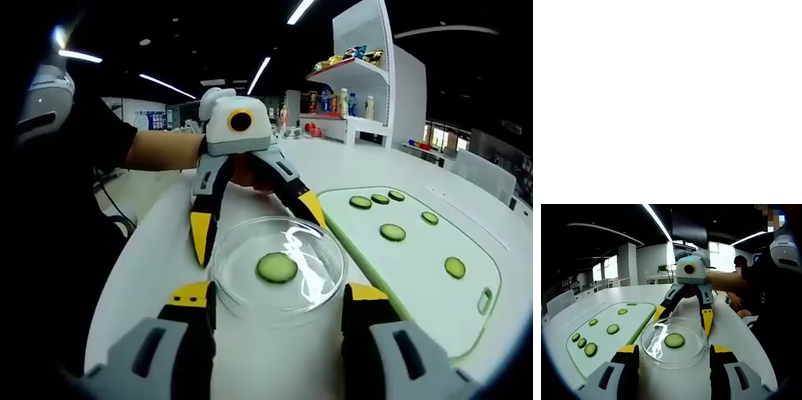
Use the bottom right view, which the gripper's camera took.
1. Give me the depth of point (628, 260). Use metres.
3.328
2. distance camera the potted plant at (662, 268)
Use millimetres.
2683
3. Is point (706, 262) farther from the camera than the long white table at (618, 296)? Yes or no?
no
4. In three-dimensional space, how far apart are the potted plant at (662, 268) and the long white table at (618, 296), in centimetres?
252.4
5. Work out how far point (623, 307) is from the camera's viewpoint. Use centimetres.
26.4
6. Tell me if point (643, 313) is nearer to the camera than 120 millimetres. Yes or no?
no
